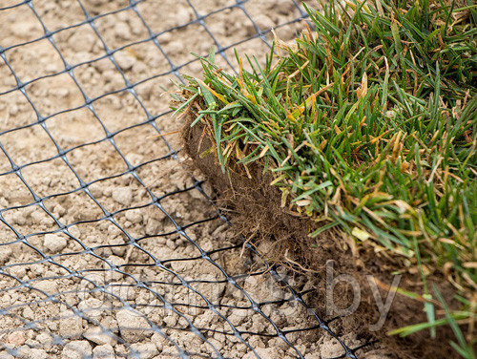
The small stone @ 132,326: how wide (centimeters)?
1.4 cm
